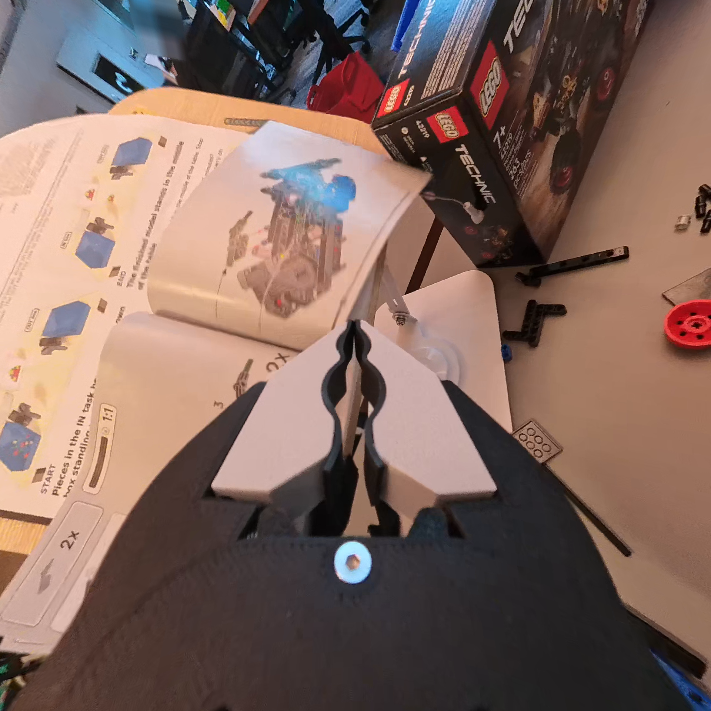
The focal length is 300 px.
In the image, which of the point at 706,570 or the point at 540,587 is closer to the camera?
the point at 540,587

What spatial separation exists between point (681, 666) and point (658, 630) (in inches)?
0.61

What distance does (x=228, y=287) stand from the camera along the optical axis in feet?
0.580

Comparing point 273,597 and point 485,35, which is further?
point 485,35

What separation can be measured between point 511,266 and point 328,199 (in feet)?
0.705

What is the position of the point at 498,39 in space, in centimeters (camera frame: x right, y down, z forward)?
(7.9, -17.3, 16.3)

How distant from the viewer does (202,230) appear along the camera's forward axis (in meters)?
0.187

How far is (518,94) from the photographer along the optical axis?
0.612 feet

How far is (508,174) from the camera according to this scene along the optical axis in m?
0.205

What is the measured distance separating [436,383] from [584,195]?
1.016 ft

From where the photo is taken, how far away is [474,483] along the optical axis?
0.065 metres

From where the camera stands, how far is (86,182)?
220 millimetres

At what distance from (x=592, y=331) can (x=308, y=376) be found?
26.2cm

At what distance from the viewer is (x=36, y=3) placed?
4.541m

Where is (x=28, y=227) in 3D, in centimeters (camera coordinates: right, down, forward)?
(-23.9, -9.4, 21.8)

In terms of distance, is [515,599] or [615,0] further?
[615,0]

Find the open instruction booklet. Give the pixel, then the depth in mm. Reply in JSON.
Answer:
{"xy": [173, 377], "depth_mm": 166}

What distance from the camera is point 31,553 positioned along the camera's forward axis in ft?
0.516
